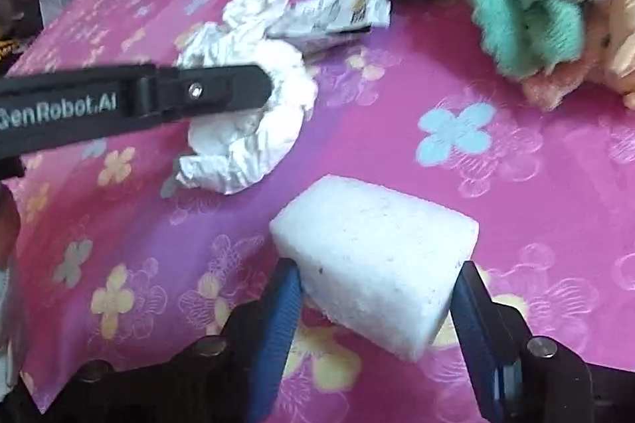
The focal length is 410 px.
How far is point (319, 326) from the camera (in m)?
0.143
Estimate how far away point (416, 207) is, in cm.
11.9
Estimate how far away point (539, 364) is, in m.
0.069
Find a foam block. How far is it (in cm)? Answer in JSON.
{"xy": [380, 256], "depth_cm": 10.5}
